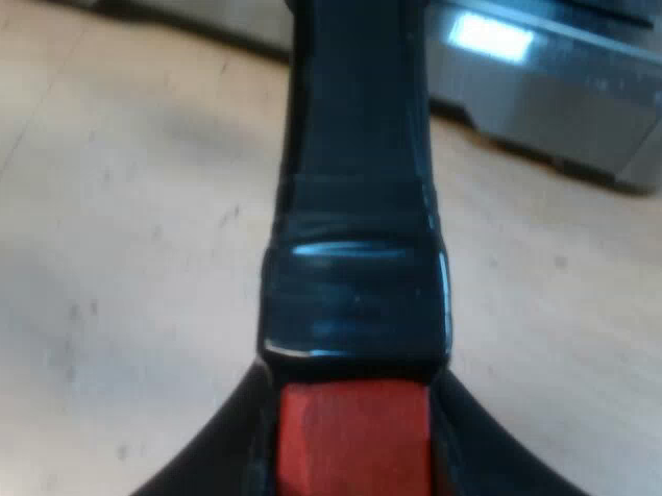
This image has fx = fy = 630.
(1) The surface at <605, 184> from the surface at <570, 77>, distance in inches?
Solution: 2.6 in
(2) how much farther is the surface at <50, 118> compared to the surface at <570, 77>
Answer in inches.
Solution: 2.1 in
(3) As seen in the photo, which lies farther from the camera: the surface at <148, 118> or the surface at <304, 211>?
Solution: the surface at <148, 118>
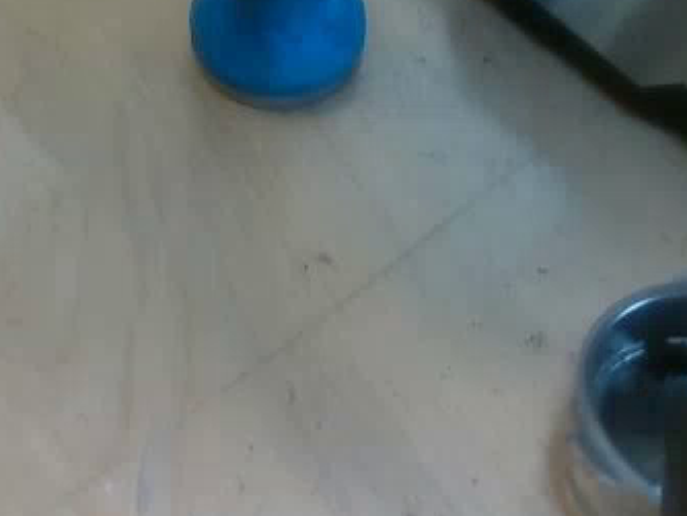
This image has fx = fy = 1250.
(4) The surface at <266, 477> from the surface at <486, 278>, distance in inches?
Solution: 3.1 in
(5) As seen in the photo, which lies farther from the camera: the surface at <33, 381> or the surface at <496, 44>?
Solution: the surface at <496, 44>
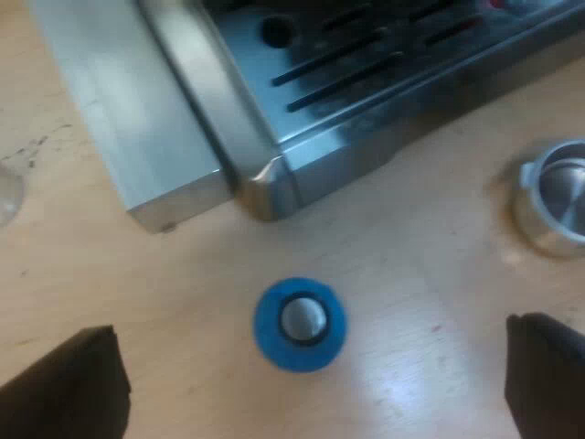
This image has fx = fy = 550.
(6) The surface at <569, 372> from the surface at <549, 270>, distance in inches?
Solution: 9.4 in
(7) As seen in the photo, which lies farther from the camera: the surface at <569, 372> or the surface at <549, 270>?
Solution: the surface at <549, 270>
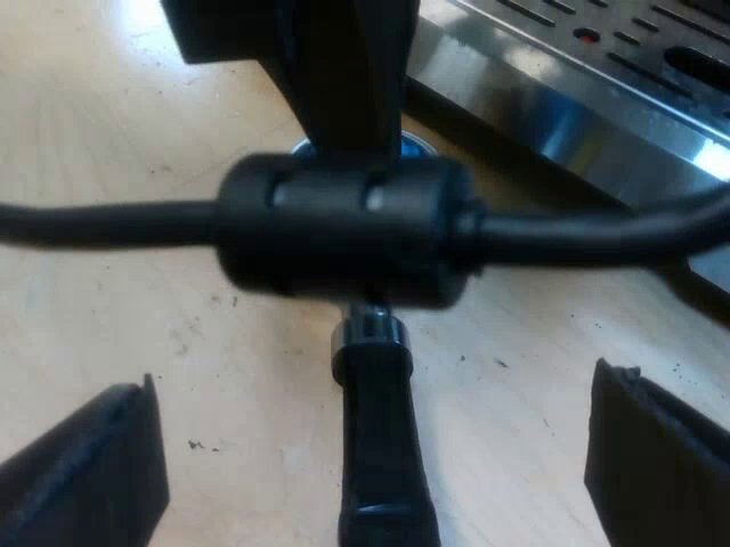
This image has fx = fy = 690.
(8) The surface at <491, 186> from the surface at <621, 185>, distance in inches?
Solution: 2.3 in
(9) As seen in the photo, which lies farther from the camera: the surface at <551, 443> or the surface at <575, 54>?
Solution: the surface at <575, 54>
